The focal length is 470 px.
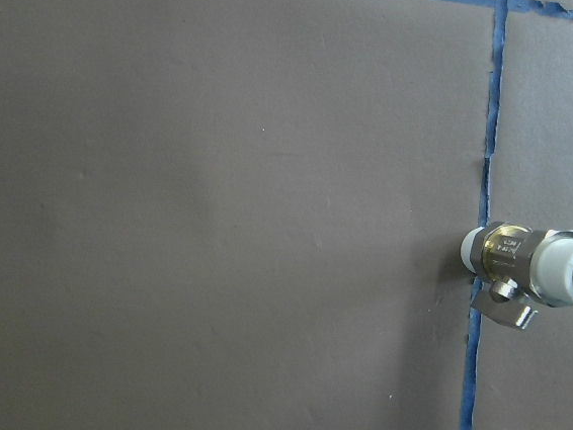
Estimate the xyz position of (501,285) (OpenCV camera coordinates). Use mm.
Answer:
(123, 40, 268)

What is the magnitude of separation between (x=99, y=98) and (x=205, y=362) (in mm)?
173

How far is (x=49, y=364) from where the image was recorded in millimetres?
282

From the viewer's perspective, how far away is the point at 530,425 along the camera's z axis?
33.6cm

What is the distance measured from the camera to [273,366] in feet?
0.997

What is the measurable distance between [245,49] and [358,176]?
10.7 cm

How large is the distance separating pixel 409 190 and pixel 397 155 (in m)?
0.025

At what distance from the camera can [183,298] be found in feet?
0.961

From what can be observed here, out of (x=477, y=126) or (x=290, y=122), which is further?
(x=477, y=126)

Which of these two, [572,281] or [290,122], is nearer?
[572,281]

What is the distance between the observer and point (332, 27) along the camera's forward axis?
30.0 cm

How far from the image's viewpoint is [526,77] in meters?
0.323

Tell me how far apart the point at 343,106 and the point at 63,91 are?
0.556 ft

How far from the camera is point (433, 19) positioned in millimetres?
310

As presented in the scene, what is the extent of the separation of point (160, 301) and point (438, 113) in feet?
0.713

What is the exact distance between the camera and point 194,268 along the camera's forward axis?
293 millimetres

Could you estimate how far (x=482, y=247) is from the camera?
0.951ft

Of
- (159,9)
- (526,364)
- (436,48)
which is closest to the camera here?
(159,9)

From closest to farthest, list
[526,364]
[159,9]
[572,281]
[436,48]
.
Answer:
[572,281], [159,9], [436,48], [526,364]

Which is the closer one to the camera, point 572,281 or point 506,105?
point 572,281

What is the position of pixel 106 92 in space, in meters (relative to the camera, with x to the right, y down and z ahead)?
(-0.107, -0.073, 0.280)

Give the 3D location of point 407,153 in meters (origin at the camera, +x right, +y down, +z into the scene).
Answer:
(0.080, -0.041, 0.312)

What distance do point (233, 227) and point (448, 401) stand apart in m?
0.192
